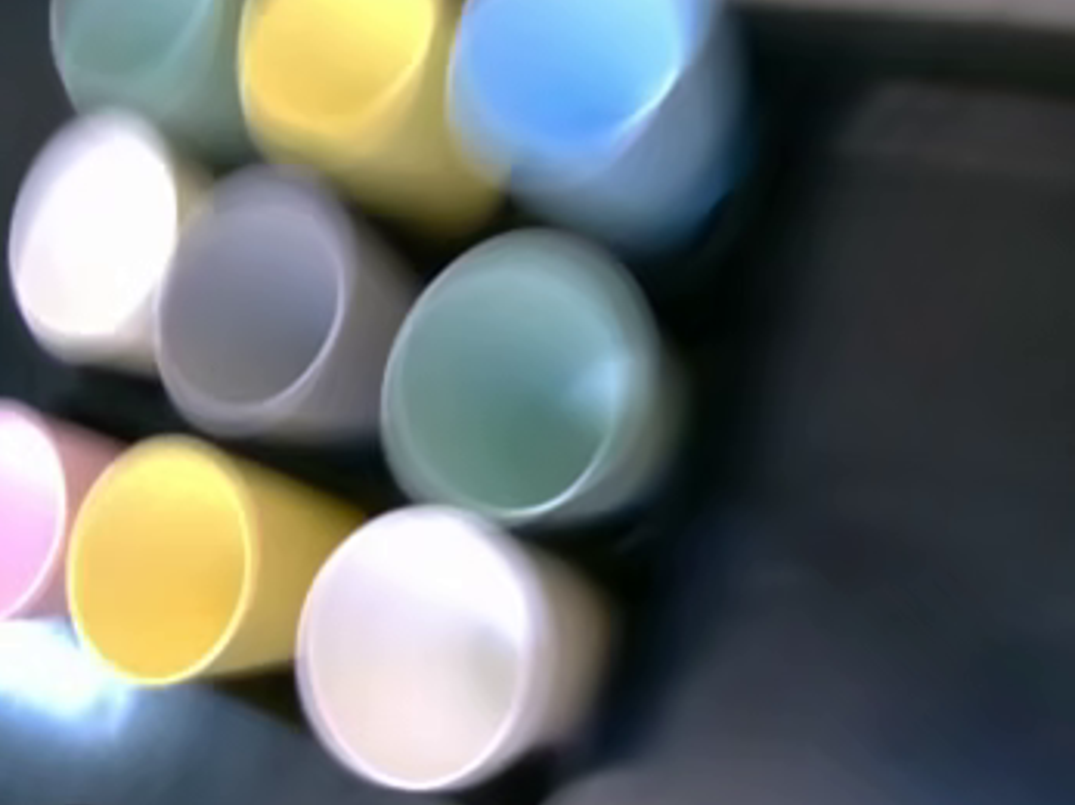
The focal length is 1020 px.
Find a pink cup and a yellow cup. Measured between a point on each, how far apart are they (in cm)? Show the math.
Pink cup: pixel (13, 462), depth ≈ 36.0 cm
Yellow cup: pixel (209, 537), depth ≈ 34.8 cm
Gap across the image ≈ 7.9 cm
Depth gap = 36.0 - 34.8 = 1.2 cm
Total distance = √(gap across the image² + depth gap²) = √(7.9² + 1.2²) = 8.0 cm
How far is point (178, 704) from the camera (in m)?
0.414
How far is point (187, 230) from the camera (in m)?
0.331
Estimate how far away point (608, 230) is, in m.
0.307
